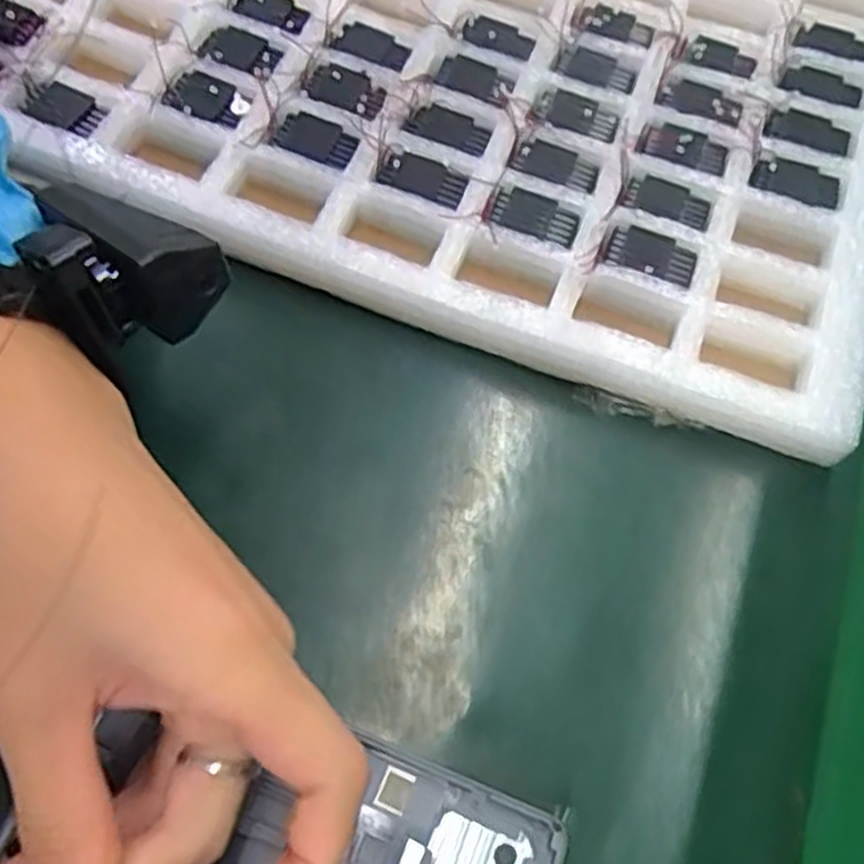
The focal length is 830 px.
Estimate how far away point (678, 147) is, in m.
0.39
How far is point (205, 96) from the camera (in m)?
0.38
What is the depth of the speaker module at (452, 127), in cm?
39.2
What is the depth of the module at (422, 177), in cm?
37.6
